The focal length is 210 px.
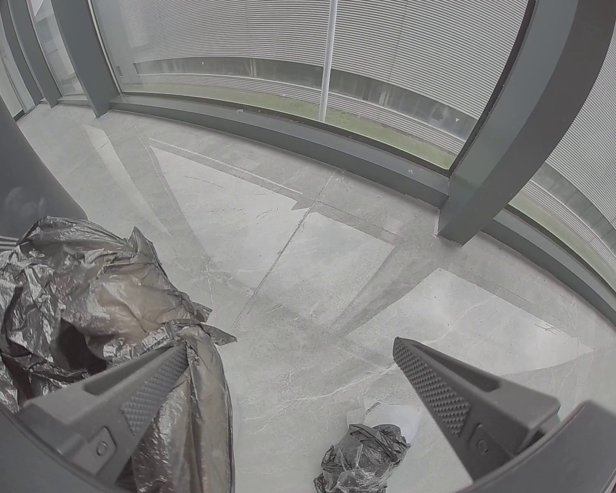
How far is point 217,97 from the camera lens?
1.813 feet

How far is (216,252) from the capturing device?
1.187 ft

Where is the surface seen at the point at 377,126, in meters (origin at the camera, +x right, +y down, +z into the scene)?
(0.168, -0.279, 0.452)

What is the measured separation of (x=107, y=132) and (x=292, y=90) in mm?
762

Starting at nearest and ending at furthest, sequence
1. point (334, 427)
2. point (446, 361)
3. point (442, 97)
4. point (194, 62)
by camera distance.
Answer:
point (446, 361), point (334, 427), point (442, 97), point (194, 62)

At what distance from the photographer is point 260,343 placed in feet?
0.97

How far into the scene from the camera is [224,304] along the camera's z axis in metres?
0.32

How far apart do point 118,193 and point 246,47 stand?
49.4 centimetres

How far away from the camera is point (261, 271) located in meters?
0.35

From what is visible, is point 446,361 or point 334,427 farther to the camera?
point 334,427

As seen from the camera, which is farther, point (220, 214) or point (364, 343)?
point (220, 214)

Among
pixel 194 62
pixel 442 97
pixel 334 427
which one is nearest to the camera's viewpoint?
pixel 334 427

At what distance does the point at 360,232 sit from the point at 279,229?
155 mm

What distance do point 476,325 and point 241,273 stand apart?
0.43 meters

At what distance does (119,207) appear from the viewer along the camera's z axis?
39.2 centimetres

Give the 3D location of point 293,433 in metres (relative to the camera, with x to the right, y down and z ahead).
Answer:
(-0.015, 0.252, 0.237)

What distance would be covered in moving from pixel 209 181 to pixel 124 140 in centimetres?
46.1

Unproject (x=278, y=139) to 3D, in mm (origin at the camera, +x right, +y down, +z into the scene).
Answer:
(-72, -274, 507)

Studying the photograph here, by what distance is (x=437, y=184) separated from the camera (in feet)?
1.44

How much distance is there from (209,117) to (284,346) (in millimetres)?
634

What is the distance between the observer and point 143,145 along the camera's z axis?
0.52m

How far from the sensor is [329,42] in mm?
332

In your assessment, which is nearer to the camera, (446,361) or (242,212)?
(446,361)
